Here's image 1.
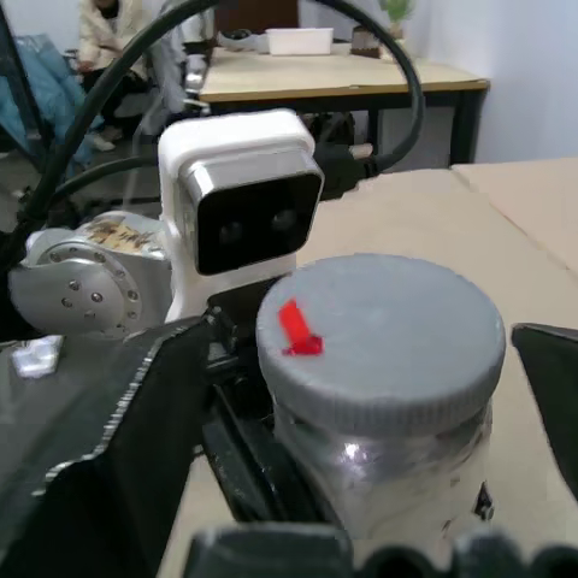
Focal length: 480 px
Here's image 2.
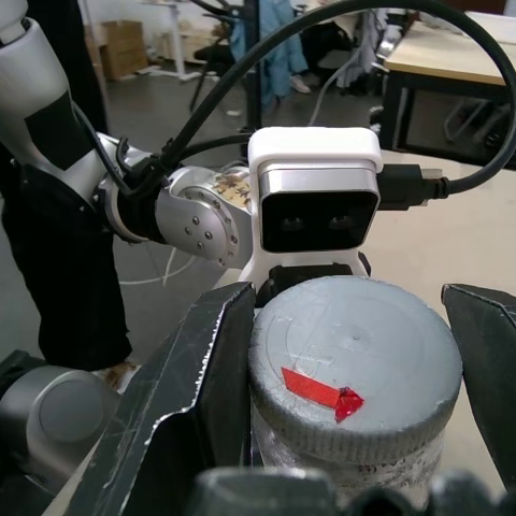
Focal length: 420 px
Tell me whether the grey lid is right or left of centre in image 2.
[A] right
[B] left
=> [A] right
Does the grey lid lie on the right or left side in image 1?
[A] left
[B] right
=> [B] right
